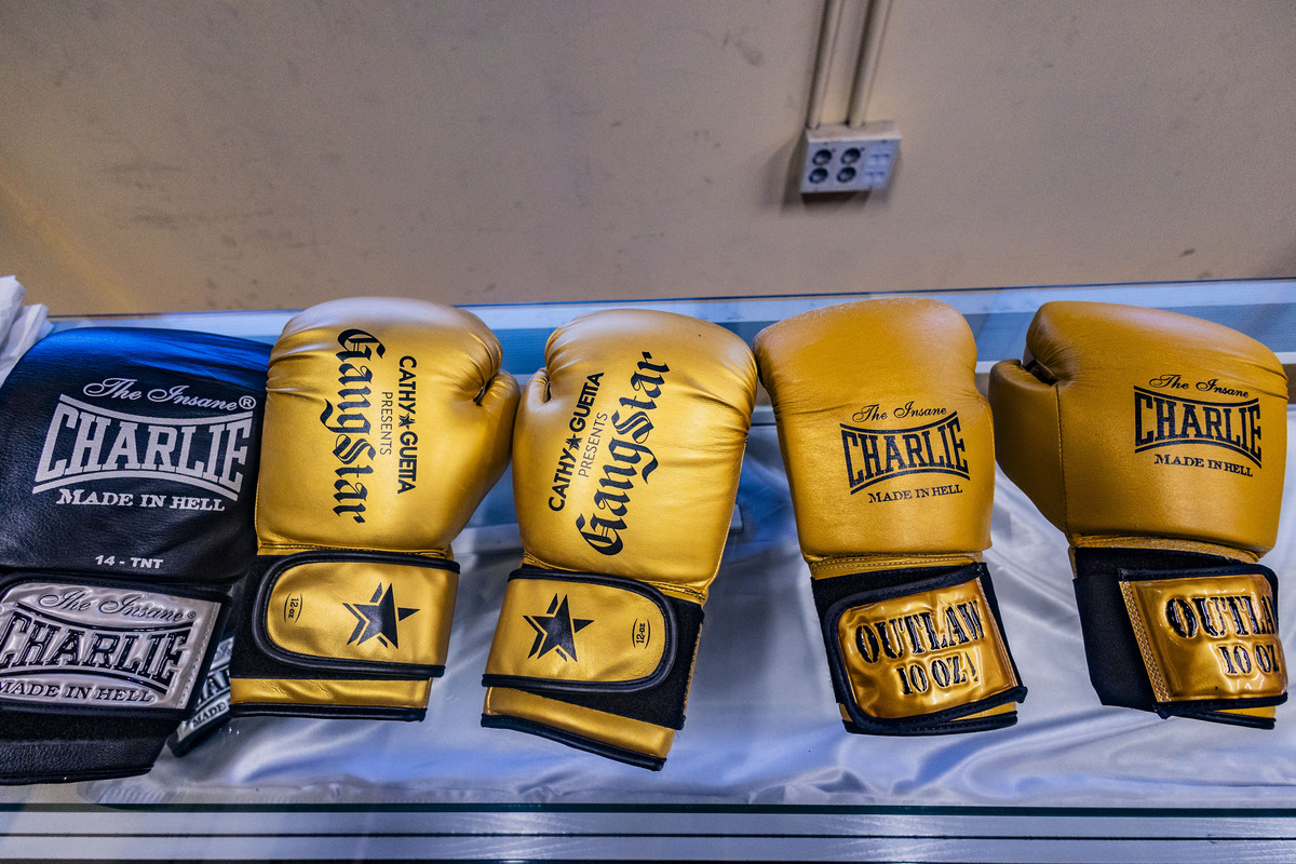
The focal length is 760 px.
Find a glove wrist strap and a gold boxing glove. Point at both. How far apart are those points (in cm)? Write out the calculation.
Glove wrist strap: pixel (342, 635), depth ≈ 46.5 cm
Gold boxing glove: pixel (618, 527), depth ≈ 47.4 cm
Difference across the image ≈ 18.1 cm
Depth difference = 47.4 - 46.5 = 0.9 cm
Straight-line distance = √(difference across the image² + depth difference²) = √(18.1² + 0.9²) = 18.1 cm
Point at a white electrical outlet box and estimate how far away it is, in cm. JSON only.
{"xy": [849, 157], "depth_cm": 93.4}
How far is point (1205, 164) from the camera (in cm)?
95.6
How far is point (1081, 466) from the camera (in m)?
0.48
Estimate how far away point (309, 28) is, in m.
0.83
